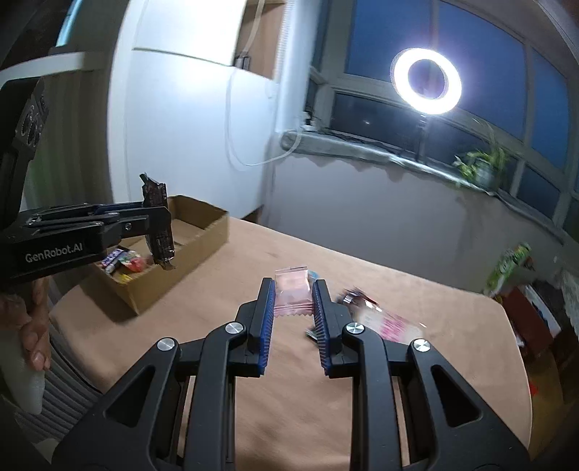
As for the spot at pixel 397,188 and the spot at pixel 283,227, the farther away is the spot at pixel 283,227.
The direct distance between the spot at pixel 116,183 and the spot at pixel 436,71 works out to 107 centimeters.
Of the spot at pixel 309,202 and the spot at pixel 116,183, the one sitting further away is the spot at pixel 309,202.
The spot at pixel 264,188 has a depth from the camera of 93 centimeters.
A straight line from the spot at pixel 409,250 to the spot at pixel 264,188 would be 66 centimeters long.
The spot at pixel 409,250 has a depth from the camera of 80 centimeters.
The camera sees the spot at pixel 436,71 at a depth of 57 centimeters.
